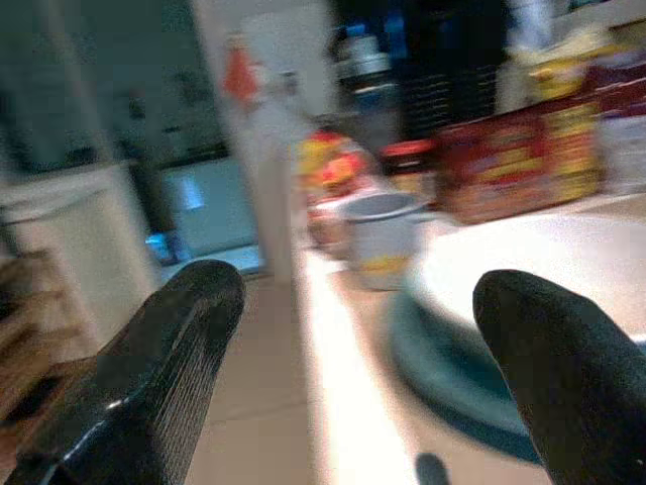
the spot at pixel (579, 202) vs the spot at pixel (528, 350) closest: The spot at pixel (528, 350)
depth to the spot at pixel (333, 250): 50cm
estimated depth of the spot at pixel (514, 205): 52cm
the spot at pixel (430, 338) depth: 28cm
